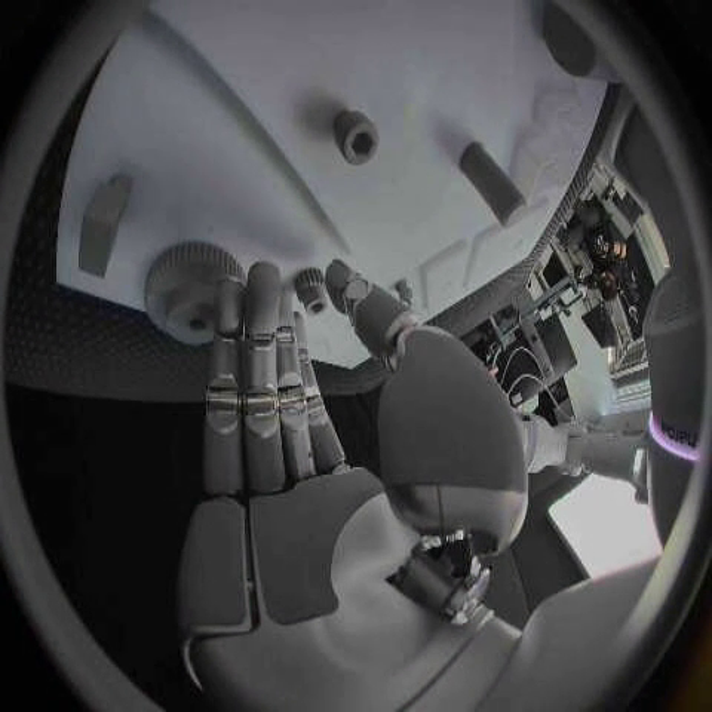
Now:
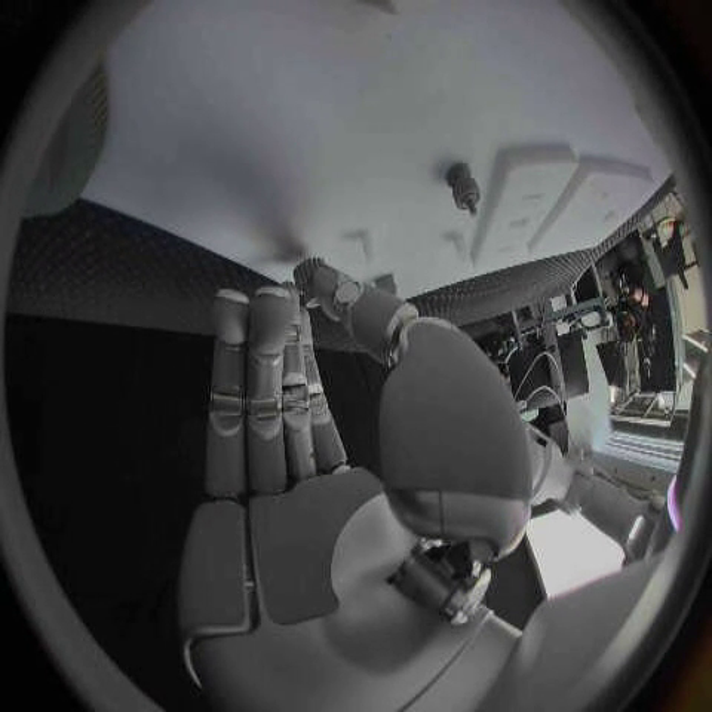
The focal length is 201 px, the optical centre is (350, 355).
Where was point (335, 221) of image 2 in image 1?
[342, 320]
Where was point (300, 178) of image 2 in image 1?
[326, 309]
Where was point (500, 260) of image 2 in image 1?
[449, 300]
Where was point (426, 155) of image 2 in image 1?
[383, 283]
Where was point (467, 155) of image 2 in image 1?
[404, 273]
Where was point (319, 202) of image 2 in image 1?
[334, 315]
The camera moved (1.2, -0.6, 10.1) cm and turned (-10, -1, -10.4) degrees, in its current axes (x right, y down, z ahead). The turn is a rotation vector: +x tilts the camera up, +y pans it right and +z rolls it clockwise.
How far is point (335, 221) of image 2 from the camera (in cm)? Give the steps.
Same point in image 1: (342, 320)
Lens distortion: too large to triangulate
Depth ≈ 10.6 cm
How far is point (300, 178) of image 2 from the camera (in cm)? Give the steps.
Same point in image 1: (326, 309)
Lens distortion: too large to triangulate
Depth ≈ 7.5 cm
